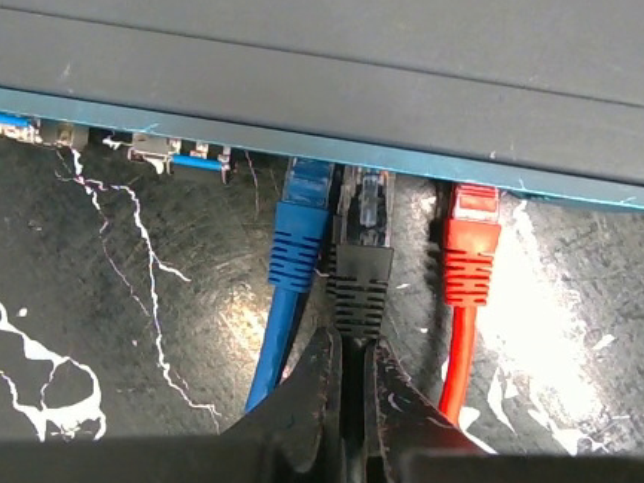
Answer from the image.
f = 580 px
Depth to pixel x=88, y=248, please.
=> about 17.1 cm
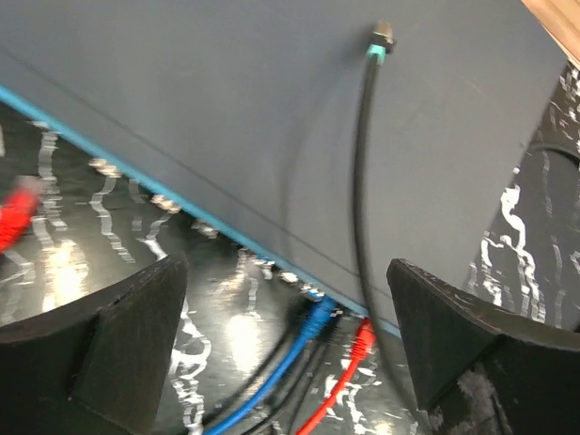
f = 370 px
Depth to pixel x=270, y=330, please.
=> about 27.5 cm
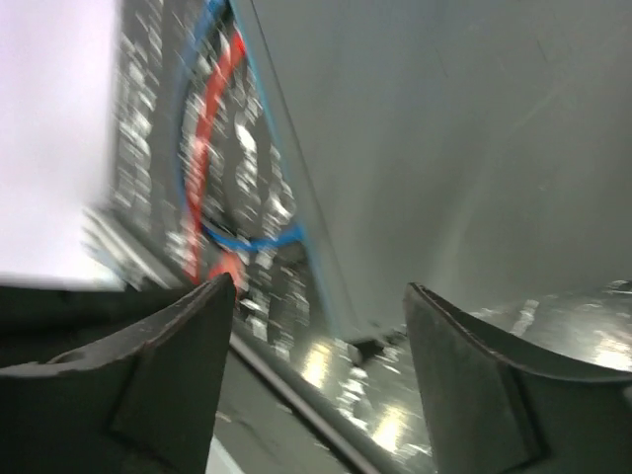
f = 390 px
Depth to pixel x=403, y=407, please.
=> about 27.1 cm
